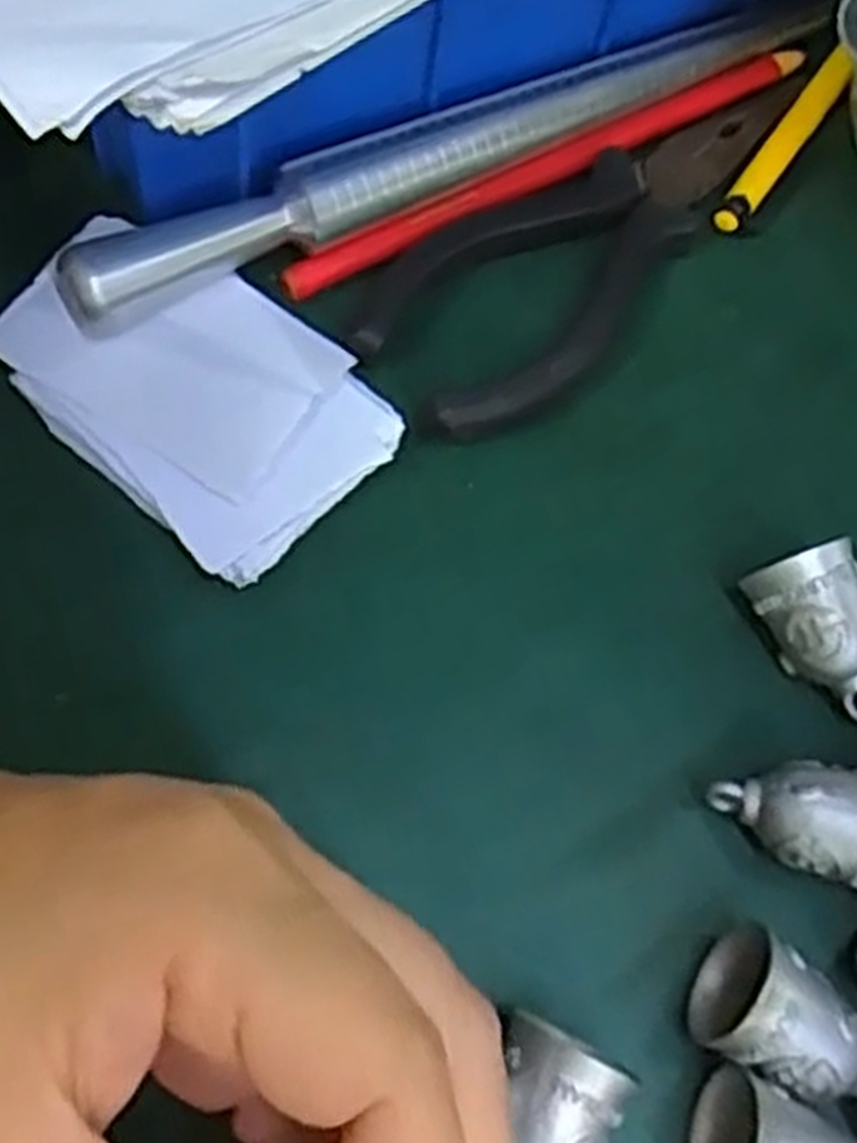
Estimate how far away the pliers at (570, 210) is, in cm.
30.7
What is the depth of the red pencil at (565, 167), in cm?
32.0
